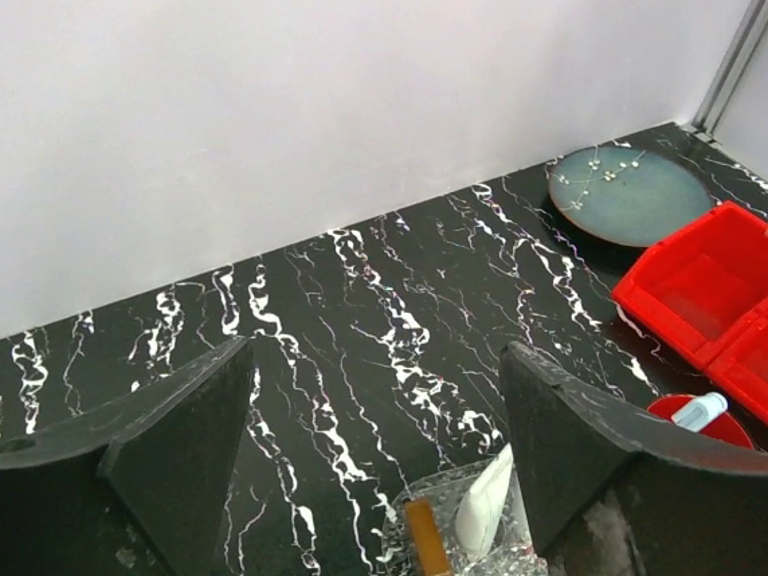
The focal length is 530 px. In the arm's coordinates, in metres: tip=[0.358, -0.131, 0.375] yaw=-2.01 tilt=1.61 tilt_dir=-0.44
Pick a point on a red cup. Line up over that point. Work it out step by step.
Red cup: at (725, 428)
Where the gripper would land: below the image
Error right in the image: about 0.277 m
Error up in the image: about 0.114 m
Image right, in the arm's axes = (cos(yaw), sin(yaw)) = (cos(-2.01), sin(-2.01)) = (-0.425, -0.905)
Image up, in the arm's axes = (-sin(yaw), cos(yaw)) = (0.905, -0.425)
Move = error right * image right + error up * image up = 0.277 * (-0.425, -0.905) + 0.114 * (0.905, -0.425) = (-0.015, -0.299) m
New position = tip + move = (0.358, -0.131) + (-0.015, -0.299) = (0.343, -0.430) m
Distance to move = sqrt((-0.015)^2 + (-0.299)^2) = 0.299 m
Lined up already (within 0.02 m)? 0.299 >= 0.02, so no
